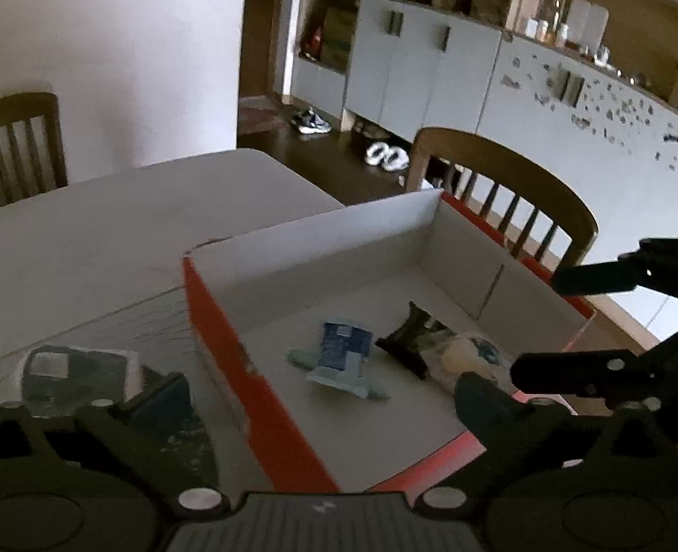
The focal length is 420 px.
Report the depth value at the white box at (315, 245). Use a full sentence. The distance between the lens and the white box at (315, 245) is 14.3 inches.
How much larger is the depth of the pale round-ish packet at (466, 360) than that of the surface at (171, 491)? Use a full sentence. The range offset of the pale round-ish packet at (466, 360) beyond the surface at (171, 491) is 10.8 inches.
